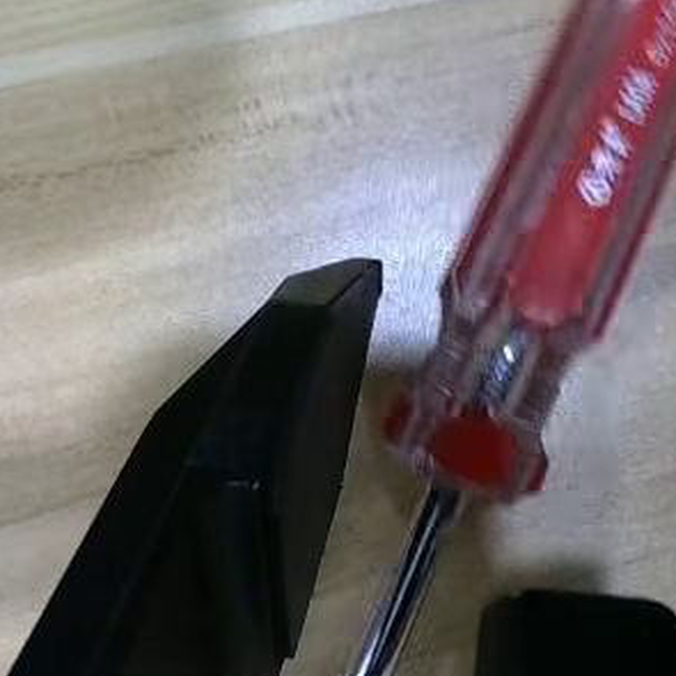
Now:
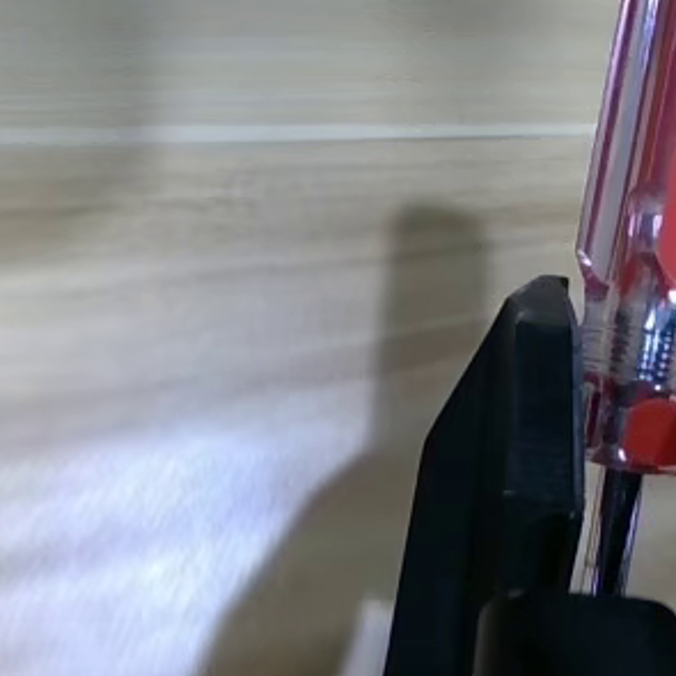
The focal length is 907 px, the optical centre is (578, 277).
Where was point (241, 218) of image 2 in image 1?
[368, 131]
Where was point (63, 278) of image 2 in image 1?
[157, 251]
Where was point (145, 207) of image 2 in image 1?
[243, 134]
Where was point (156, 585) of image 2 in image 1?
hidden
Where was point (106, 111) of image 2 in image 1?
out of view
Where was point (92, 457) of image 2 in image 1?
hidden
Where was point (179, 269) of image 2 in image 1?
[299, 216]
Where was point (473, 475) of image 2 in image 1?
on the gripper
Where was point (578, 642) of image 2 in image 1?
on the gripper
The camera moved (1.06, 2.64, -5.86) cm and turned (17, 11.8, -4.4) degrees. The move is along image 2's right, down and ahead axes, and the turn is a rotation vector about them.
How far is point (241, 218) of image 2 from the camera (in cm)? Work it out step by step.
Match in image 1: (368, 131)
Lens distortion: small
Without the rotation = (368, 131) rotated by (-17, -11.8, 4.4) degrees = (162, 378)
Disparity in y = 378 - 218 = 160 px
Pixels from centre = 378 - 277 = 101 px
Depth = (focal length · move down - pixels from centre · move ahead) / disparity = (907 · 2.64 - 101 · (-5.86)) / 160 = (2394.48 - (-591.86)) / 160 = 2986.34 / 160 = 18.7 cm
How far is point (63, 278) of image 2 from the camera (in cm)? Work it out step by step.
Match in image 1: (157, 251)
Lens distortion: small
Without the rotation = (157, 251) rotated by (-17, -11.8, 4.4) degrees = (-126, 495)
Disparity in y = 495 - 278 = 217 px
Pixels from centre = 495 - 277 = 218 px
Depth = (focal length · move down - pixels from centre · move ahead) / disparity = (907 · 2.64 - 218 · (-5.86)) / 217 = (2394.48 - (-1277.48)) / 217 = 3671.96 / 217 = 16.9 cm
